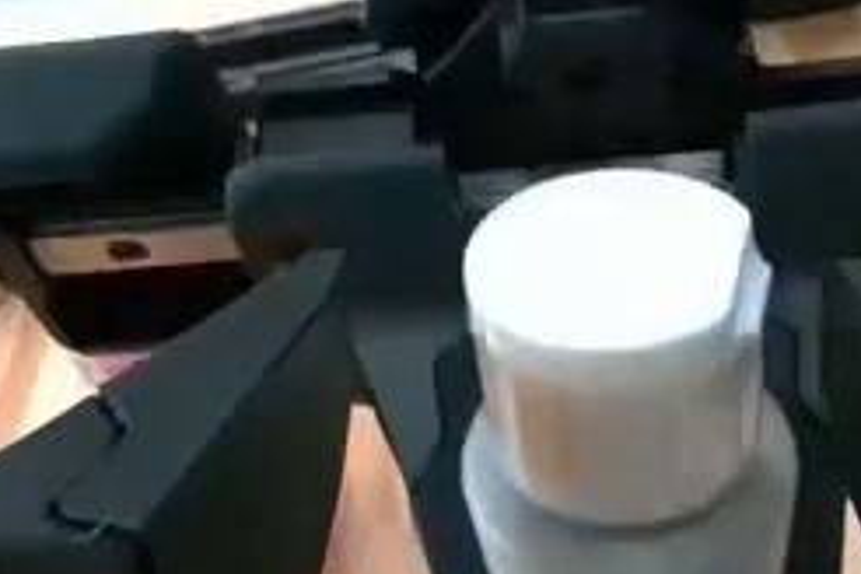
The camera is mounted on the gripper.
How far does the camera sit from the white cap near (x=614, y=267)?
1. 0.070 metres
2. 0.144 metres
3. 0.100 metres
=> 3. 0.100 metres
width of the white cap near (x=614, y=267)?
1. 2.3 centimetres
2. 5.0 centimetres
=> 1. 2.3 centimetres
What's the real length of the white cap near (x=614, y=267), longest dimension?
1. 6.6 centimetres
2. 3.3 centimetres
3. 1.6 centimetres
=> 2. 3.3 centimetres
